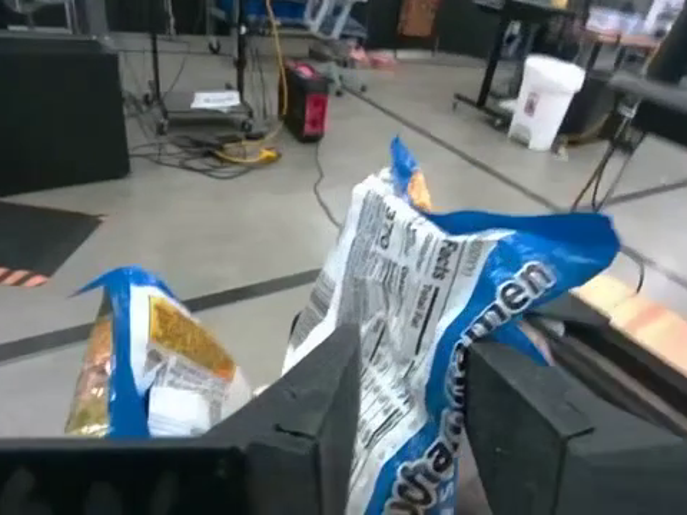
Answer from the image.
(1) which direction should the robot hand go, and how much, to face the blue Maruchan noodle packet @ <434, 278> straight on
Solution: right by 5 mm and up by 16 mm
